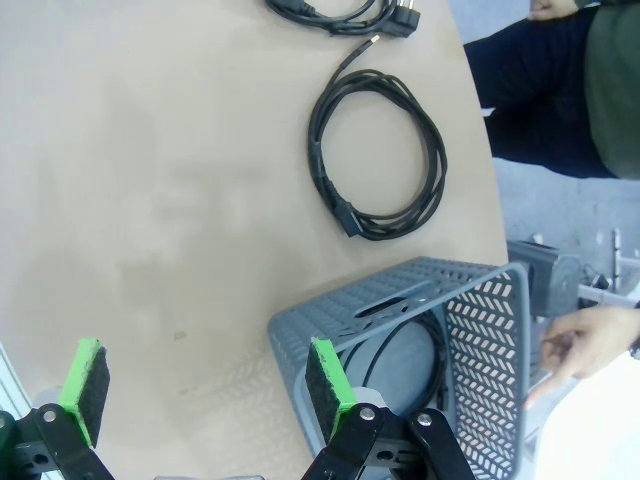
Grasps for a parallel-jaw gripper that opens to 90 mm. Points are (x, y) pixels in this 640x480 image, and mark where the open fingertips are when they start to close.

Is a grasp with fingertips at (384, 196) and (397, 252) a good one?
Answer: No

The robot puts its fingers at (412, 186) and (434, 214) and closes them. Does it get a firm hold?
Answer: No

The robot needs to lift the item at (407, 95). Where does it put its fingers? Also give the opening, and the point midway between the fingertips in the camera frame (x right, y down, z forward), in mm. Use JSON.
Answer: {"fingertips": [[324, 221], [365, 200]], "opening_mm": 47, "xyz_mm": [24, -35, 347]}

